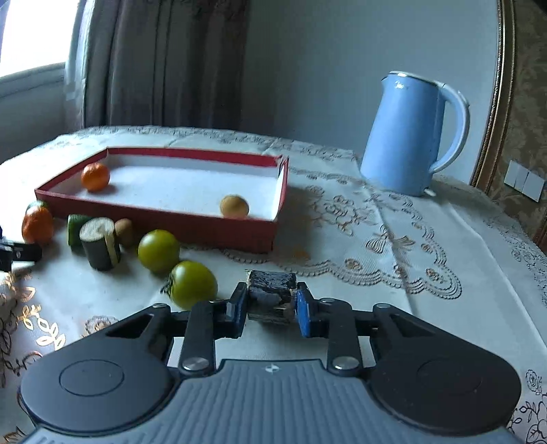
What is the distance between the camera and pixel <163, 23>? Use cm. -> 71.9 cm
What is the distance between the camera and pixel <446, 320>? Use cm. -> 18.0 cm
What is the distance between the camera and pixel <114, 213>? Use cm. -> 21.6 cm
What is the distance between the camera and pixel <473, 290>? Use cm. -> 21.4 cm
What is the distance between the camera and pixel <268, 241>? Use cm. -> 22.8 cm
